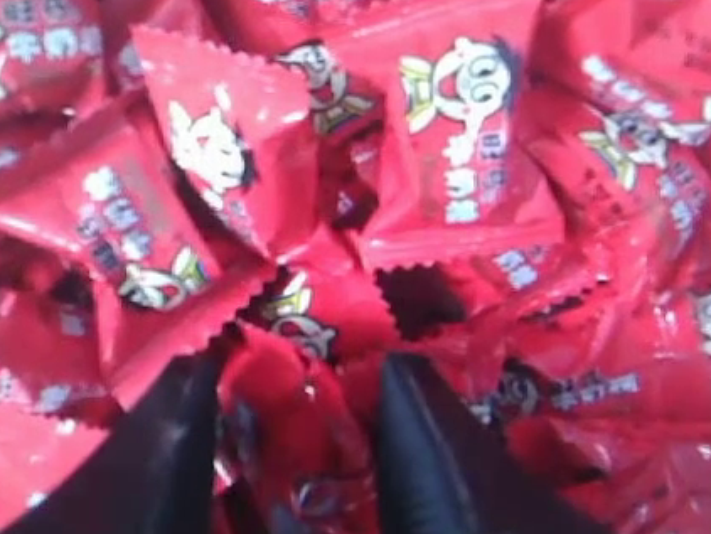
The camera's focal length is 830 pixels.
> What distance separates the surface at (272, 299) from the surface at (604, 275) in centimetres? Just the number.
5
> What is the true 3D distance from the red candies at pixel (457, 145) to the surface at (238, 415) in centimetres? Just the number.
6
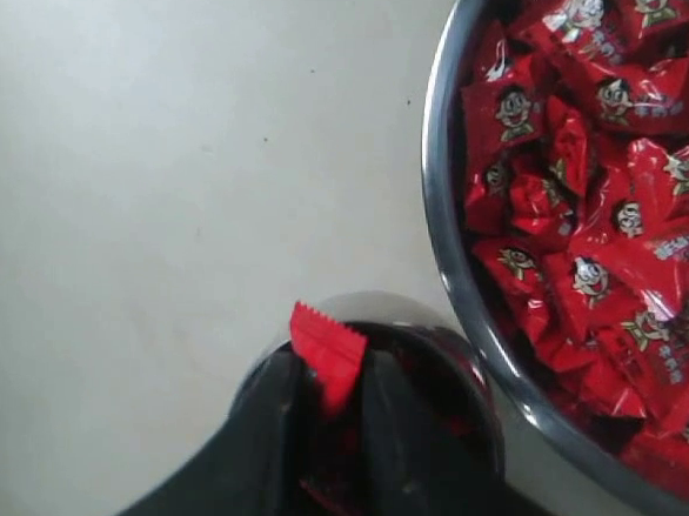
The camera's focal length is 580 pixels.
> What distance separates the surface at (475, 210) from the steel bowl at pixel (439, 219) in centimetres? Just the number.
2
> What is the true 3D distance from the surface at (68, 210) to the surface at (507, 440) in centimetres? Just the number.
19
